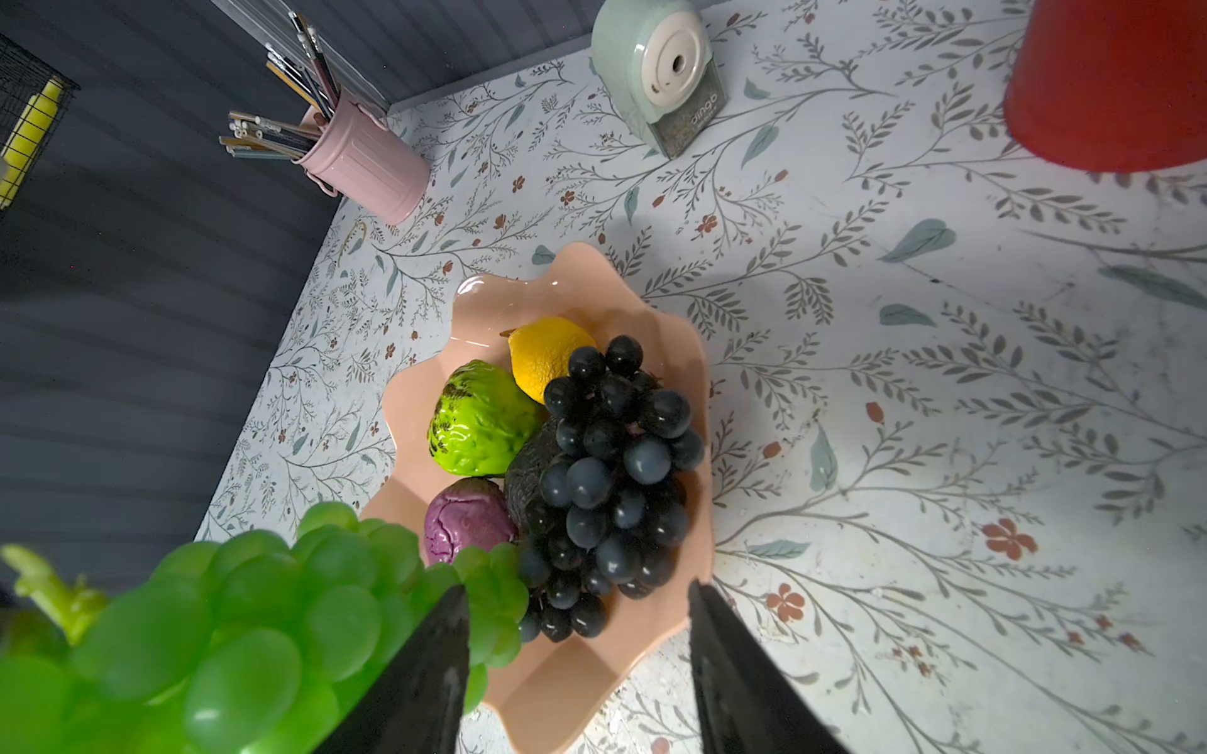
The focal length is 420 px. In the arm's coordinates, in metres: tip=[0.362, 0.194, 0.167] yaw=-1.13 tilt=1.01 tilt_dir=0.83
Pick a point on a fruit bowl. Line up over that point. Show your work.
Fruit bowl: at (547, 695)
Where the gripper would land: (736, 588)
Error right in the image ~ -0.082 m
Error up in the image ~ -0.041 m
Image right, in the arm's axes = (cos(yaw), sin(yaw)) = (cos(-1.13), sin(-1.13)) = (0.427, -0.904)
Image up, in the arm's axes = (-sin(yaw), cos(yaw)) = (0.904, 0.427)
Move = error right * image right + error up * image up = -0.082 * (0.427, -0.904) + (-0.041) * (0.904, 0.427) = (-0.072, 0.057) m
Goal = tip + move = (0.362, 0.194) + (-0.072, 0.057) = (0.290, 0.251) m
Distance to move = sqrt((-0.072)**2 + 0.057**2) = 0.092 m
Lined up already (within 0.02 m)? 0.092 >= 0.02, so no
